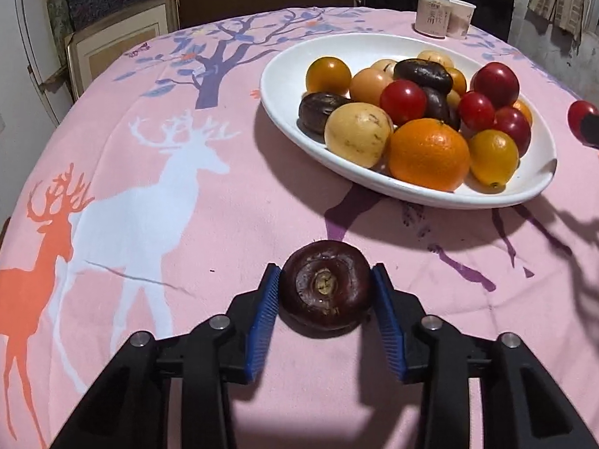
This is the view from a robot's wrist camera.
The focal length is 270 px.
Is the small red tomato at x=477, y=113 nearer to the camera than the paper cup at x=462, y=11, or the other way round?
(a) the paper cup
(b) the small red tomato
(b)
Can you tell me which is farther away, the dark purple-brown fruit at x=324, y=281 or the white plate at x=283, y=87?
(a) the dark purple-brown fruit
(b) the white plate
(b)
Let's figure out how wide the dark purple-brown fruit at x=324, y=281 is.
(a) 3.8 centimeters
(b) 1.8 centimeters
(a)
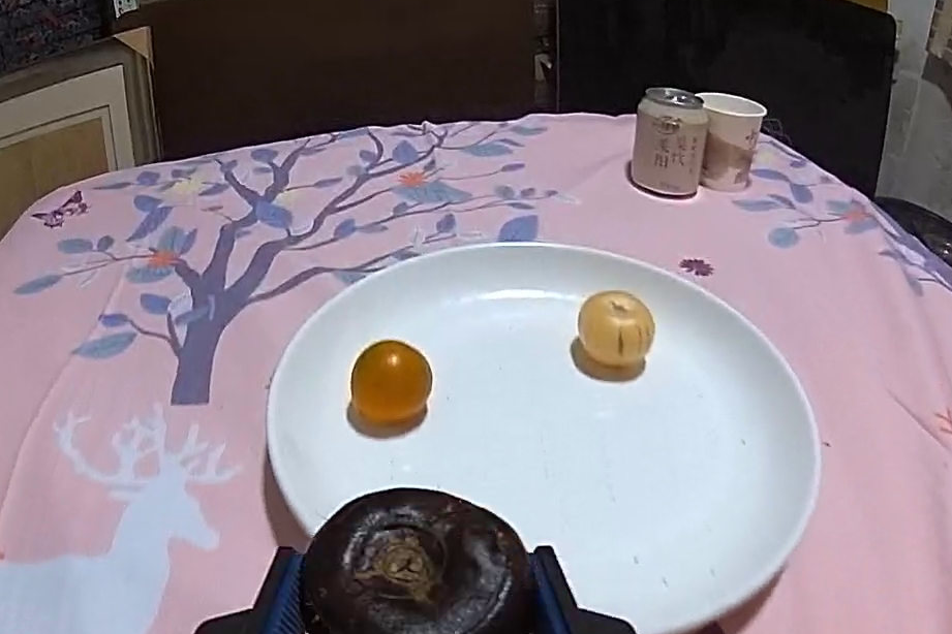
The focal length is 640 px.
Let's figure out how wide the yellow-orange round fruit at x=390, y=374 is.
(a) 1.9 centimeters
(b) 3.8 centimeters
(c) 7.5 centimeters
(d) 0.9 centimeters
(b)
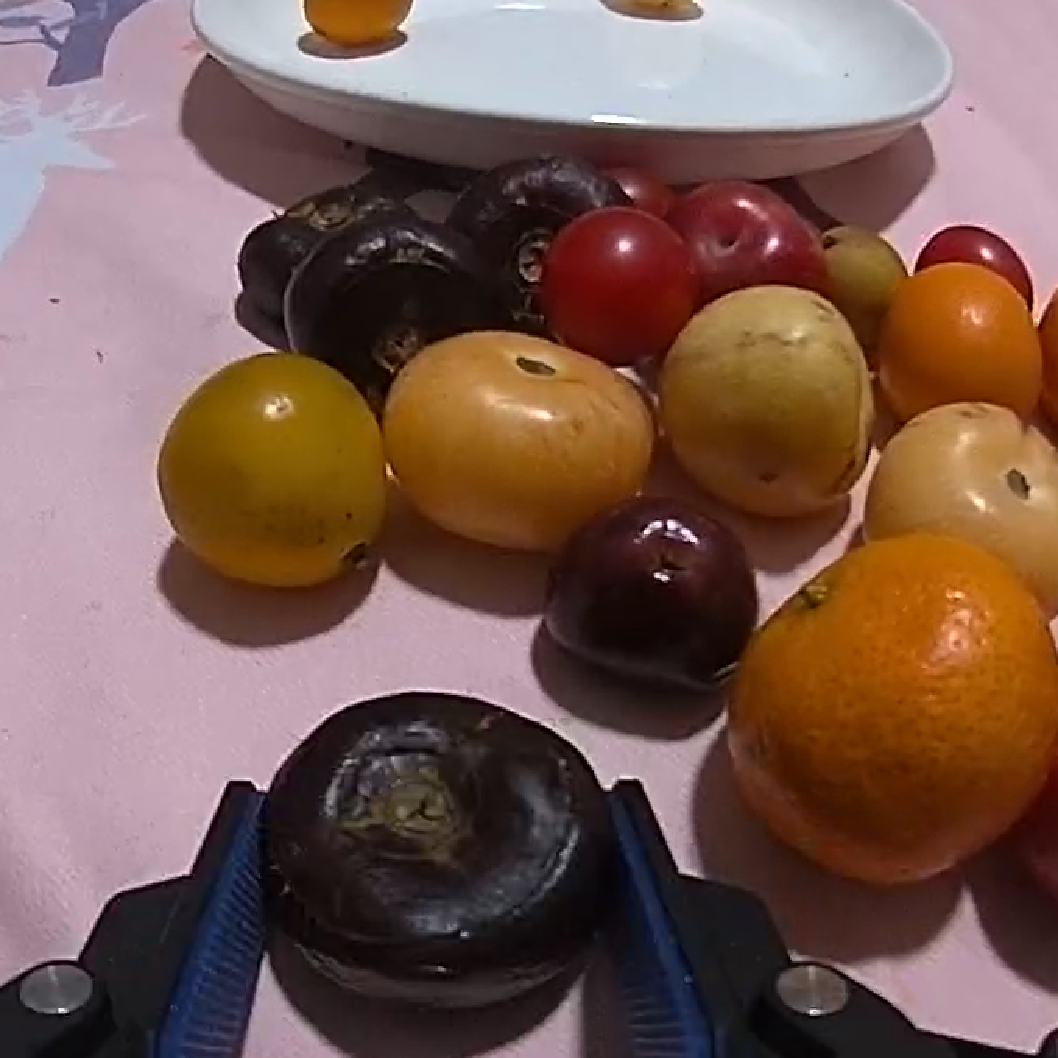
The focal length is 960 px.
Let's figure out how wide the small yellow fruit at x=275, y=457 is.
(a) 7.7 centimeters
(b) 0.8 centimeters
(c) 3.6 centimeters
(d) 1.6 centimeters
(c)
